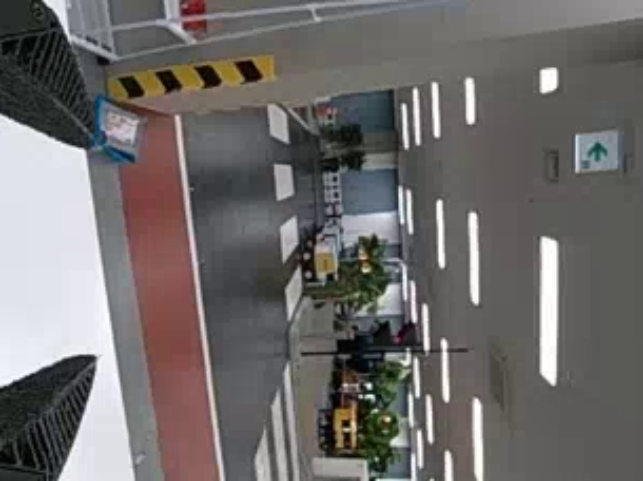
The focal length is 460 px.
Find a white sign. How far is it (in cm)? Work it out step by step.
Pixel: (599, 155)
Endpoints: (598, 133), (598, 169)
Size in the image = 169 - 133 = 36 px
Actual size ≈ 20.6 cm
Distance = focal length × actual size / size in the image = 460 × 20.6 / 36 = 263.2 cm
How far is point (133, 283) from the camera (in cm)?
226.8
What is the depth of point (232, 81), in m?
2.058
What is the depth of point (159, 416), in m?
2.468
